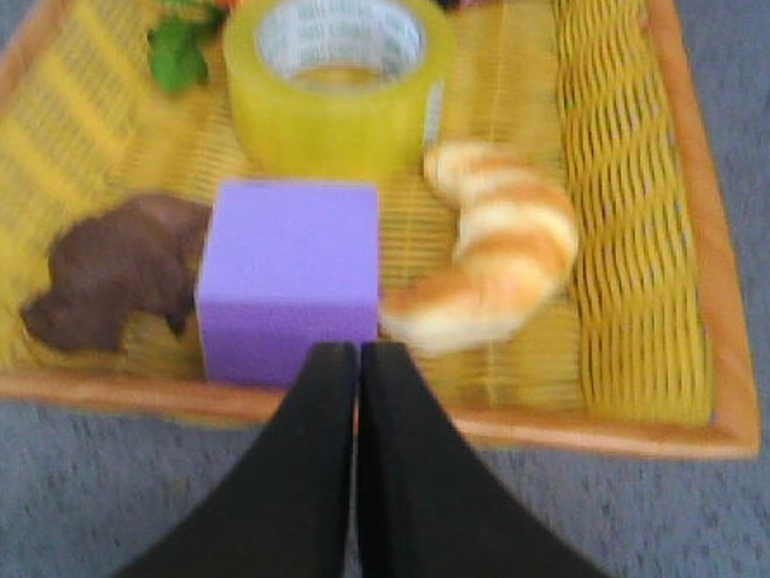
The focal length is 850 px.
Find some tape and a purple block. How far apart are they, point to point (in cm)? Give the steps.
Tape: at (338, 59), depth ~ 45.9 cm
Purple block: at (288, 282), depth ~ 28.3 cm
Difference in the image plane ~ 10.3 cm
Depth difference = 45.9 - 28.3 = 17.6 cm
Straight-line distance = sqrt(difference in the image plane**2 + depth difference**2) = sqrt(10.3**2 + 17.6**2) = 20.4 cm
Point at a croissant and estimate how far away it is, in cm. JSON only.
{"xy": [514, 250], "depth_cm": 32.9}
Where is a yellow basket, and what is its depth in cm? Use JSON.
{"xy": [634, 366], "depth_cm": 30.5}
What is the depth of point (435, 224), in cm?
39.0
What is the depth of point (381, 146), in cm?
38.9
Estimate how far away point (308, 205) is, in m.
0.31
